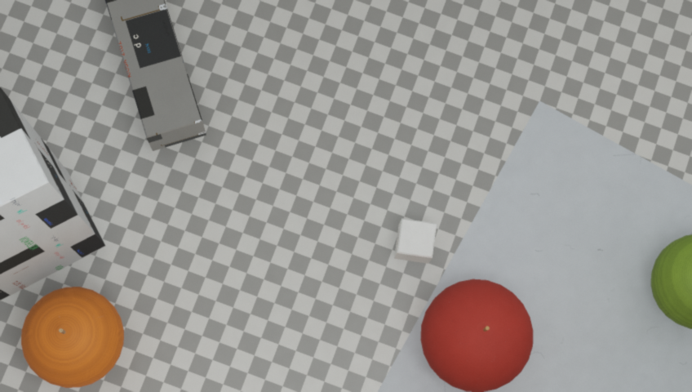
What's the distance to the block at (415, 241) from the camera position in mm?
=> 817 millimetres.
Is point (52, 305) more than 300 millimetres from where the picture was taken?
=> Yes.
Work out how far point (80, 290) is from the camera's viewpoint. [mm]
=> 778 millimetres.
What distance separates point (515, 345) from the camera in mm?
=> 763 millimetres.
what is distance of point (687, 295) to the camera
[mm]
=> 785 millimetres.
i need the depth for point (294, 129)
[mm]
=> 857 millimetres.
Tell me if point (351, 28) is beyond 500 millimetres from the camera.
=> Yes.
